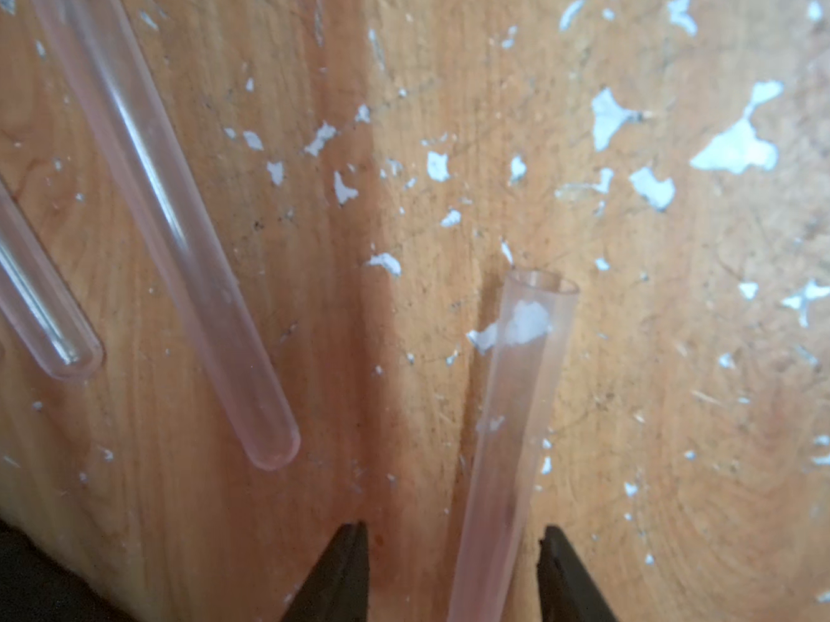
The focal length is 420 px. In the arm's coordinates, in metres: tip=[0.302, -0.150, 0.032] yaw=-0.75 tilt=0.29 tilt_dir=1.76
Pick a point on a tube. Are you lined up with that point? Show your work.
Tube: at (504, 414)
Spot straight below the gripper: (473, 492)
Error right in the image: about 0.008 m
Error up in the image: about 0.022 m
Image right, in the arm's axes = (cos(yaw), sin(yaw)) = (cos(-0.75), sin(-0.75)) = (0.732, -0.682)
Image up, in the arm's axes = (-sin(yaw), cos(yaw)) = (0.682, 0.732)
Move = error right * image right + error up * image up = 0.008 * (0.732, -0.682) + 0.022 * (0.682, 0.732) = (0.021, 0.011) m
Goal = tip + move = (0.302, -0.150) + (0.021, 0.011) = (0.323, -0.139) m
Length of the move = sqrt(0.021^2 + 0.011^2) = 0.024 m
Lined up (within 0.02 m)? 0.024 >= 0.02, so no
